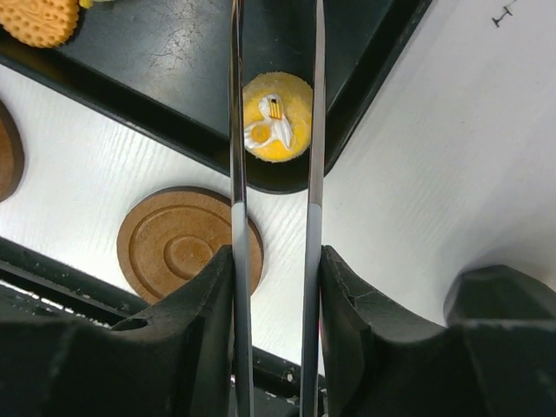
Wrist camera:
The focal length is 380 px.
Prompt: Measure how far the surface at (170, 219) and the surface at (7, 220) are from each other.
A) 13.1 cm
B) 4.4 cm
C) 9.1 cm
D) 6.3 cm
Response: A) 13.1 cm

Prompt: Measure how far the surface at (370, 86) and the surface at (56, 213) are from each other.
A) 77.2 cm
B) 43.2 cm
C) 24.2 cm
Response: C) 24.2 cm

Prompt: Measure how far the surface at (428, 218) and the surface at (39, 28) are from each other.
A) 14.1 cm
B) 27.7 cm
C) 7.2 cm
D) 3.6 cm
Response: B) 27.7 cm

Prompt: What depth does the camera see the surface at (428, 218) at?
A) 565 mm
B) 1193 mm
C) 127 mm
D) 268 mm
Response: D) 268 mm

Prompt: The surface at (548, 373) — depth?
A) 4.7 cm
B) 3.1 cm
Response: B) 3.1 cm

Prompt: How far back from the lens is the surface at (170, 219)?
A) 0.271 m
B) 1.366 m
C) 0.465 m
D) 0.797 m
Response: A) 0.271 m

